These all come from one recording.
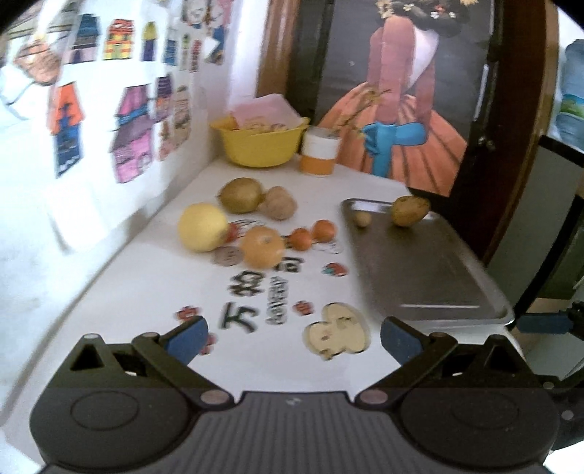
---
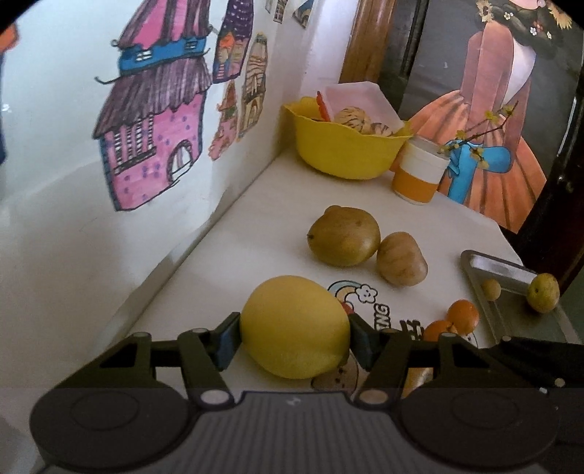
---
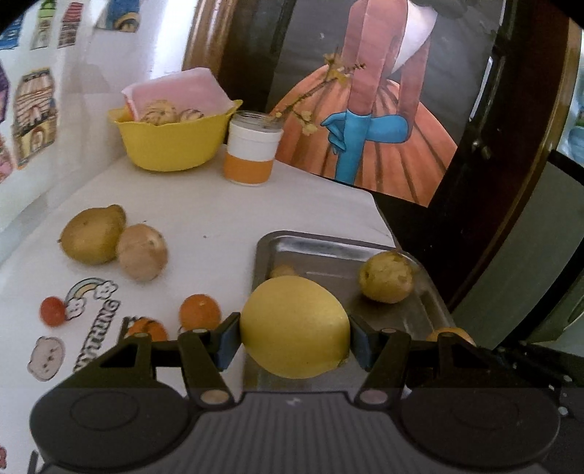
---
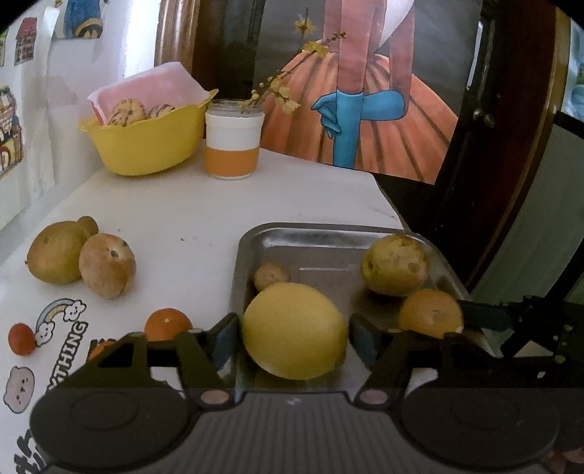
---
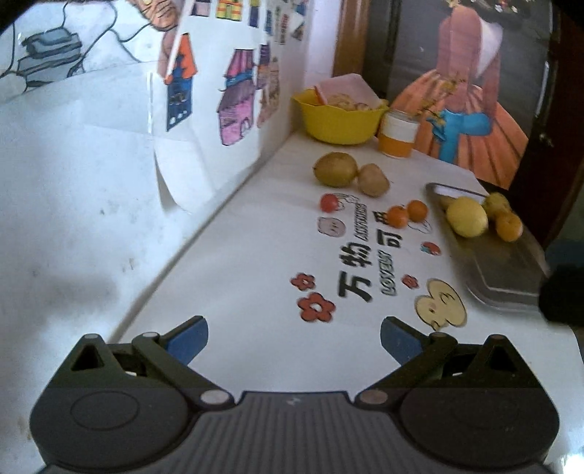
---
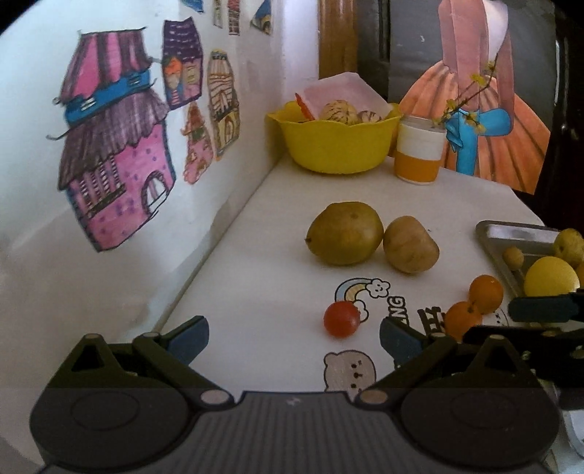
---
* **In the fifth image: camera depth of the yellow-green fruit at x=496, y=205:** 35.1 centimeters
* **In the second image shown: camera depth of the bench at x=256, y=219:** 28.2 centimeters
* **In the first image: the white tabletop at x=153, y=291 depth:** 24.2 centimeters
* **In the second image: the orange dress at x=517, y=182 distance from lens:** 65.1 centimeters
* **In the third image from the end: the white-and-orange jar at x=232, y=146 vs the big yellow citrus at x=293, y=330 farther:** the white-and-orange jar
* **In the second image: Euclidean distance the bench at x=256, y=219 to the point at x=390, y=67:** 63.5 centimeters
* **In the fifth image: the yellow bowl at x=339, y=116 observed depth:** 48.8 centimeters
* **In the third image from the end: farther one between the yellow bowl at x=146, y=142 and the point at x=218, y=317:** the yellow bowl at x=146, y=142
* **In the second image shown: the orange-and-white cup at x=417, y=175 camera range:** 39.9 centimeters
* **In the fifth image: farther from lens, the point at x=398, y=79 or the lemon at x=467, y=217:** the point at x=398, y=79
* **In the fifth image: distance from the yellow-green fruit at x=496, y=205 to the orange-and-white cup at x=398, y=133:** 27.3 centimeters
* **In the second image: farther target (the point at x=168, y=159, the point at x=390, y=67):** the point at x=390, y=67
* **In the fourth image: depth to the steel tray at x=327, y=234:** 27.2 centimeters
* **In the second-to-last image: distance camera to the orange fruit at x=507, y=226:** 32.3 centimeters
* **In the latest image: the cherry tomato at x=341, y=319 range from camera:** 16.6 centimeters
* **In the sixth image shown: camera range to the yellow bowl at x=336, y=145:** 35.2 centimeters
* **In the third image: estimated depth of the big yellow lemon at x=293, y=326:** 12.2 centimeters
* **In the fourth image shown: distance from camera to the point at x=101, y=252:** 16.2 centimeters
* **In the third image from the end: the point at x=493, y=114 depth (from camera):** 59.1 centimeters
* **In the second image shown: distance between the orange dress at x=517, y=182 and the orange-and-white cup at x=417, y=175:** 60.9 centimeters
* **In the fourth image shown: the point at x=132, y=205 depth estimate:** 28.9 centimeters
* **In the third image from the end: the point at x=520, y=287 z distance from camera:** 53.7 centimeters
